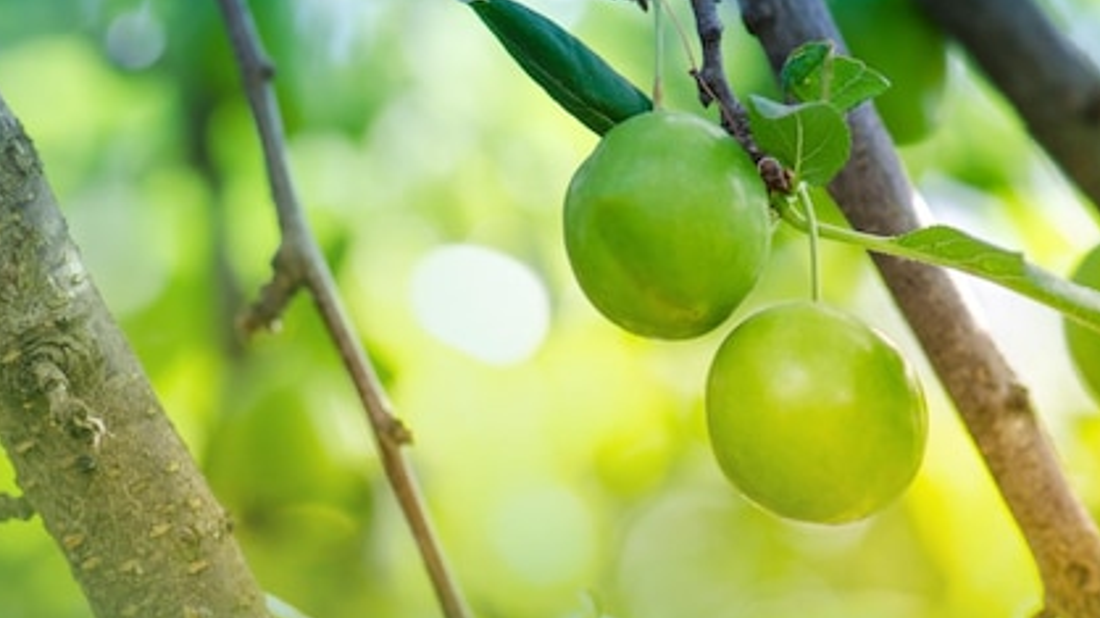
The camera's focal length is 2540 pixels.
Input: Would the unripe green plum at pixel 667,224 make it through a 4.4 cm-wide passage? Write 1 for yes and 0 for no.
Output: 1
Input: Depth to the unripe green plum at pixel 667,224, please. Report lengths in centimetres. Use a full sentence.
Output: From where the picture was taken, the unripe green plum at pixel 667,224 is about 33.2 cm away.
